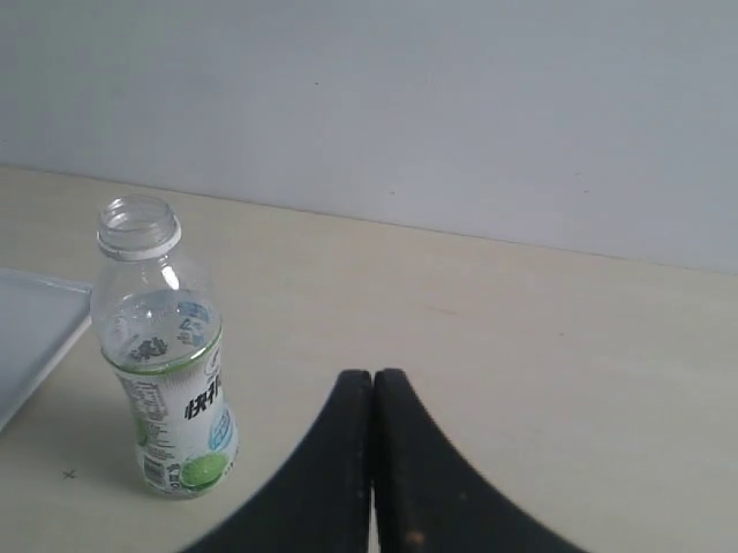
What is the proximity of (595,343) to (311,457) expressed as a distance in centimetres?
54.5

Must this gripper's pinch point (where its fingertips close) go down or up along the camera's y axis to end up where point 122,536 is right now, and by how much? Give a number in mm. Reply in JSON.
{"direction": "down", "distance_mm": 155}

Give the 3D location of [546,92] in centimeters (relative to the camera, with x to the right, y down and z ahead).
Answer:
(17.8, -16.0, 57.0)

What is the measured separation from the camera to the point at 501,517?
0.07 metres

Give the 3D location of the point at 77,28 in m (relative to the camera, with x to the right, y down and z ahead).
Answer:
(-0.306, -0.238, 0.607)

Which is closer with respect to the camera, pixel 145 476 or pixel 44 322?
pixel 145 476

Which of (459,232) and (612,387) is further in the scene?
(459,232)

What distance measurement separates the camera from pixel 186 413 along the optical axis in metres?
0.34

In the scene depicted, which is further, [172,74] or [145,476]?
[172,74]

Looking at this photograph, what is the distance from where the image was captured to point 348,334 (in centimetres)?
54.8

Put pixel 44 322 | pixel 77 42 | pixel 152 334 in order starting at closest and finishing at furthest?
pixel 152 334 < pixel 44 322 < pixel 77 42

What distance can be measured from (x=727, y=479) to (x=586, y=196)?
307 millimetres

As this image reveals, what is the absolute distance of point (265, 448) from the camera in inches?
17.51

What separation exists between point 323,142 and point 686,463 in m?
0.47

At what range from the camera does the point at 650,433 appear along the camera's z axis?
1.602 ft

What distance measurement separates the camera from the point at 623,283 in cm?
65.0

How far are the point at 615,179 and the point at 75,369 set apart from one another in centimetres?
56.1

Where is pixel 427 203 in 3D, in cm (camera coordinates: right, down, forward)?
(7.1, -6.0, 67.7)

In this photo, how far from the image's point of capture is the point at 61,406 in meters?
0.46

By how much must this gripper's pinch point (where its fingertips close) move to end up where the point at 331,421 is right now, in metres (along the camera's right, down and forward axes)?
(-0.007, -0.006, -0.027)

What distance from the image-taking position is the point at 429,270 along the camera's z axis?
2.108 ft

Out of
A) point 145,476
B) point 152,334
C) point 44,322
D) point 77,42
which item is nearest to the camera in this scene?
point 152,334

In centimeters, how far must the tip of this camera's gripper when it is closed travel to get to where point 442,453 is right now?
3.8

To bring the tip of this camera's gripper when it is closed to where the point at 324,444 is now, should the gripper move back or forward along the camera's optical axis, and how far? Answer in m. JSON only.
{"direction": "back", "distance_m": 0.034}

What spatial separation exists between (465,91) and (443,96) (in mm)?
23

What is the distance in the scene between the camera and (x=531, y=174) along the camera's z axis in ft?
2.07

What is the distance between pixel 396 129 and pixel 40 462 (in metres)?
0.44
